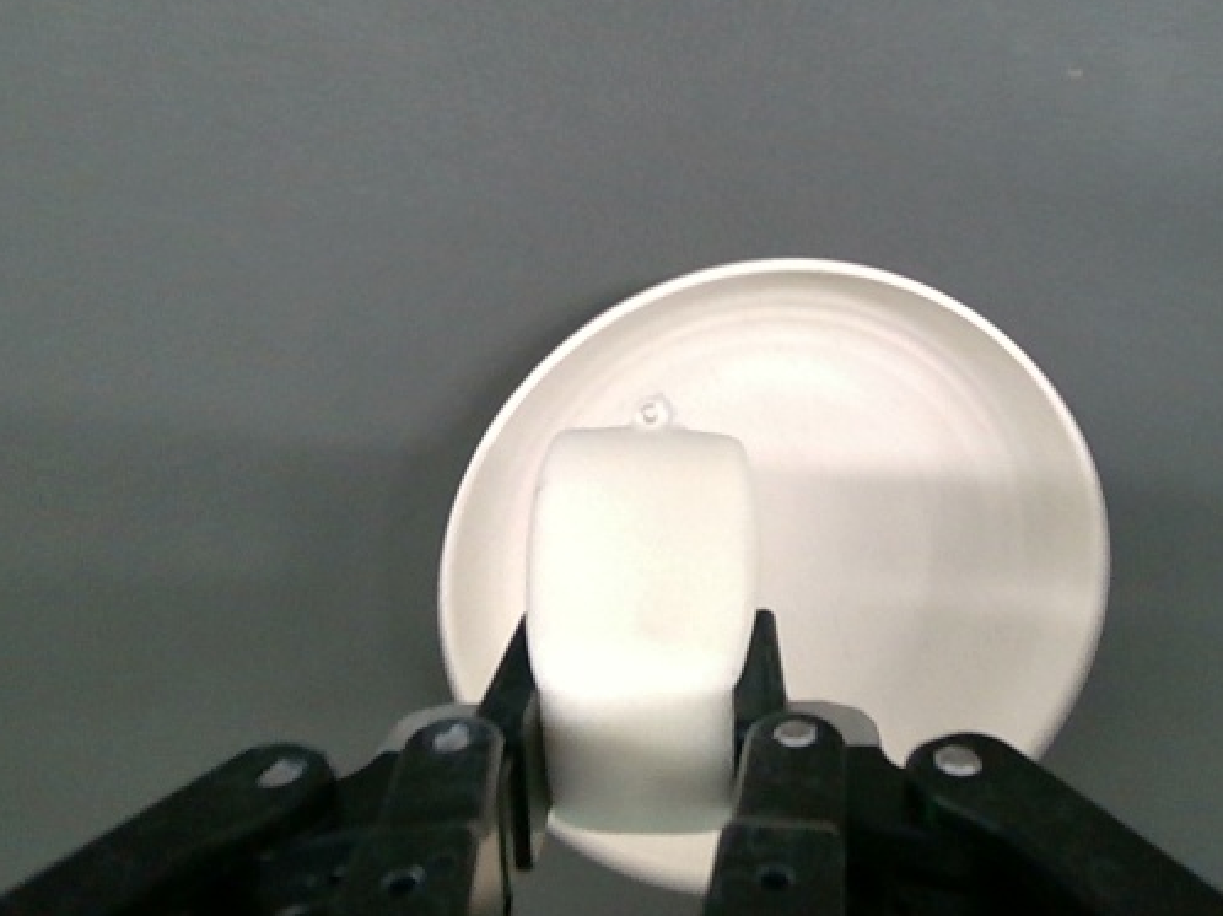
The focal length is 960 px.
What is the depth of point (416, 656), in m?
0.303
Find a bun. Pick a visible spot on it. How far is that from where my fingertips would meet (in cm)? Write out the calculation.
Where the fingertips would meet: at (650, 706), depth ≈ 16.4 cm
Bun: at (642, 595), depth ≈ 13.4 cm
Ahead = object depth - fingertip depth = 13.4 - 16.4 = -3.0 cm
Right of the fingertips ≈ 0.1 cm
Down from the fingertips ≈ -2.7 cm
Total distance = sqrt(ahead^2 + right^2 + down^2) = sqrt((-3.0)^2 + 0.1^2 + (-2.7)^2) = 4.0 cm
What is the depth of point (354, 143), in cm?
27.2
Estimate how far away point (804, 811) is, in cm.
10.2
